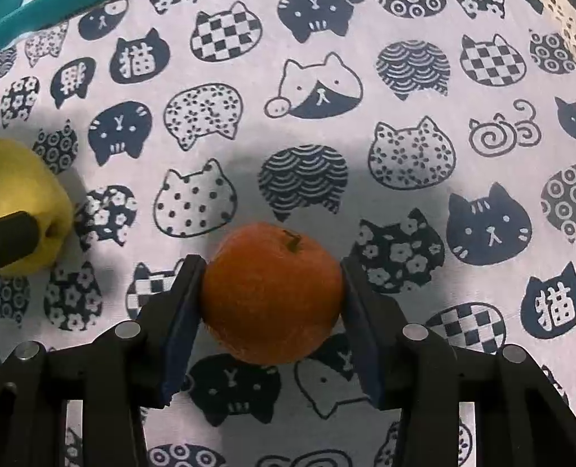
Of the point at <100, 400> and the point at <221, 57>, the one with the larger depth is the point at <221, 57>.
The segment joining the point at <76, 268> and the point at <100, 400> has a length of 12.5 cm.
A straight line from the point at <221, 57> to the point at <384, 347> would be 15.8 cm long.
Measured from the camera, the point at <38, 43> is 16.7 cm away.
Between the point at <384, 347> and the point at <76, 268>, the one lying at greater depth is the point at <76, 268>.
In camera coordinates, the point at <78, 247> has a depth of 15.8 cm.
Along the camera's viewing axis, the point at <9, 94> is 17.3 cm out.
